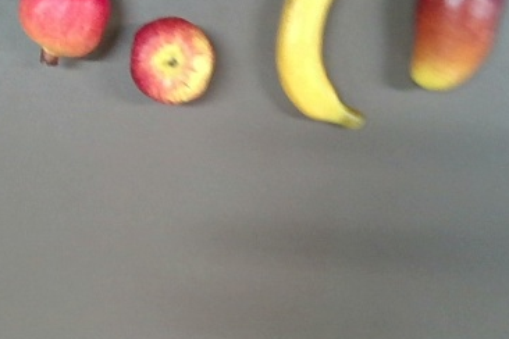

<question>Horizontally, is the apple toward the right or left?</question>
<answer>left</answer>
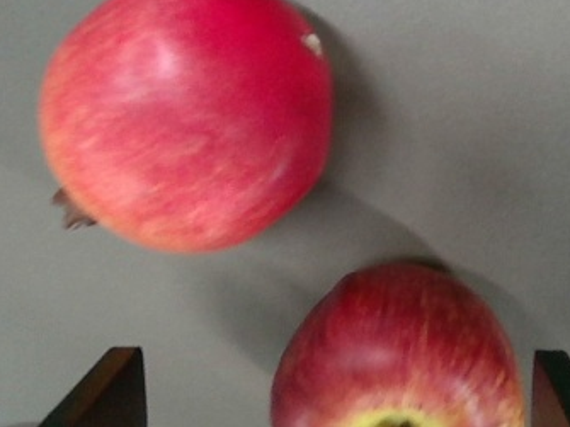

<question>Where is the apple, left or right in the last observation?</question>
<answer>right</answer>
